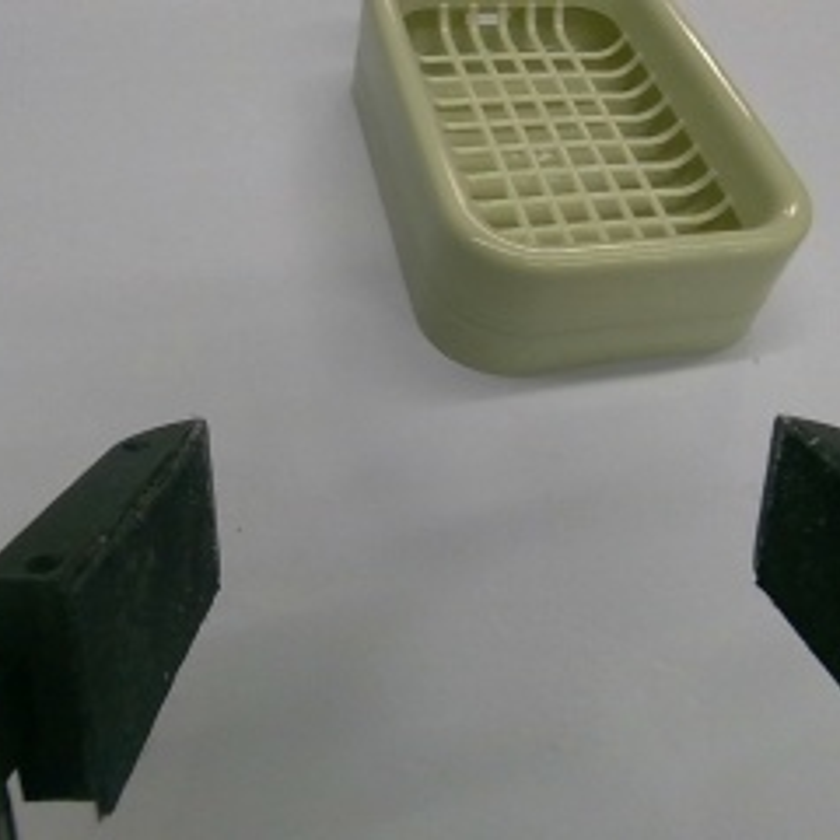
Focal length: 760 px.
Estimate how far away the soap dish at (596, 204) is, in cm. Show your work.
Actual size ~ 9.7 cm
Opposite edges: (379, 187), (803, 187)
Size in the image = 803 - 379 = 424 px
Distance from the camera = focal length * actual size / size in the image = 760 * 9.7 / 424 = 17.4 cm
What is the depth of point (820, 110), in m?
0.242
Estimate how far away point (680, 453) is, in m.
0.165
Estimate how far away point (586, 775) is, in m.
0.127
